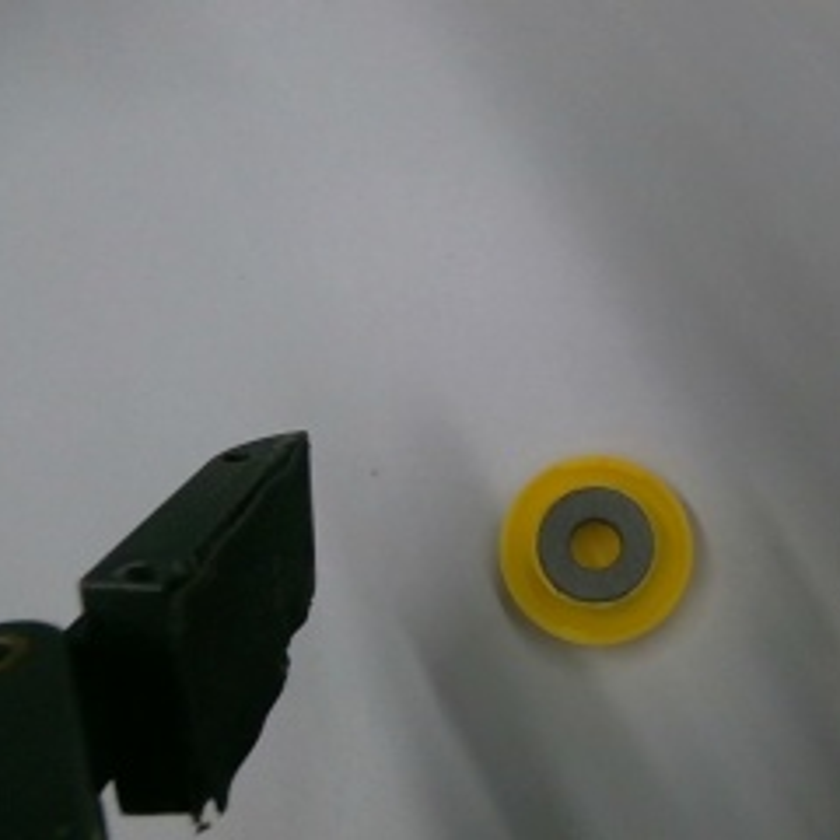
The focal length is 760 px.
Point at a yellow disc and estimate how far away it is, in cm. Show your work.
Pixel: (589, 621)
Edge pixels: (502, 549), (691, 549)
Size in the image = 691 - 502 = 189 px
Physical size ~ 3.0 cm
Depth = focal length * physical size / size in the image = 760 * 3.0 / 189 = 12.1 cm
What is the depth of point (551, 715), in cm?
11.7
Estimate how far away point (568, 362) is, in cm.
13.7
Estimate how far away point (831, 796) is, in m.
0.108
